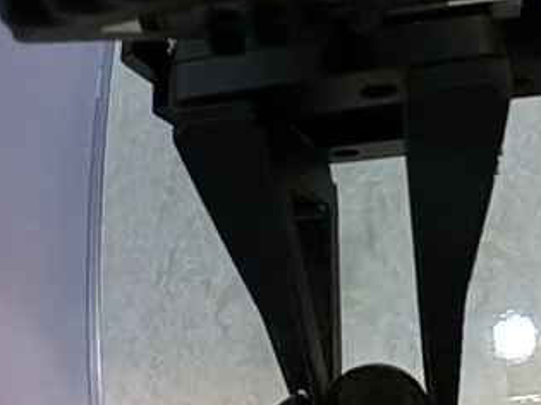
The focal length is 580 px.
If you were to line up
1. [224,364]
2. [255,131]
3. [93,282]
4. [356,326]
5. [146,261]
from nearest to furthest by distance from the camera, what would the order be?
[255,131] → [356,326] → [224,364] → [146,261] → [93,282]

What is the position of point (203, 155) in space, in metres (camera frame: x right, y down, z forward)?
(-0.014, -0.010, 0.120)

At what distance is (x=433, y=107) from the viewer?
104 mm

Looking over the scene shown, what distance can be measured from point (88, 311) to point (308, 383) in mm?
669

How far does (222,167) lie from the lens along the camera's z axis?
0.392 ft

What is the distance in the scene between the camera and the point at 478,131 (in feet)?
0.340

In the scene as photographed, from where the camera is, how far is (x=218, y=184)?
0.396 ft

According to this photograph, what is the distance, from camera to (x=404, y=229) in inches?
20.03

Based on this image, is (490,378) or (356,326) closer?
(490,378)

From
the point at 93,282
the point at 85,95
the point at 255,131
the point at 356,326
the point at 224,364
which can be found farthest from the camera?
the point at 85,95

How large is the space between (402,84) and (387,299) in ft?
1.365

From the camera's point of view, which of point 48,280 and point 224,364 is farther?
point 48,280

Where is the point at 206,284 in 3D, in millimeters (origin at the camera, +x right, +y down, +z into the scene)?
(-69, 88, 626)

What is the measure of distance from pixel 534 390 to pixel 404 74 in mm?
400

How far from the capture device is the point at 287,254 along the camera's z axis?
12.1cm

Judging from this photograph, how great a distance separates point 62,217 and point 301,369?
26.92 inches

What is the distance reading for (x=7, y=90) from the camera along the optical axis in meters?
0.698

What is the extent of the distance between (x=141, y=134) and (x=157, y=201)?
0.097 metres

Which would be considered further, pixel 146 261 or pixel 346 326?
pixel 146 261

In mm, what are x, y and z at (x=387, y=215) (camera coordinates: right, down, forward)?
(105, 12, 520)

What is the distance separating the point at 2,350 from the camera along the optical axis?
631 millimetres

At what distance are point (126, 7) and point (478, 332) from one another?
1.520 ft

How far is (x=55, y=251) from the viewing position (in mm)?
728
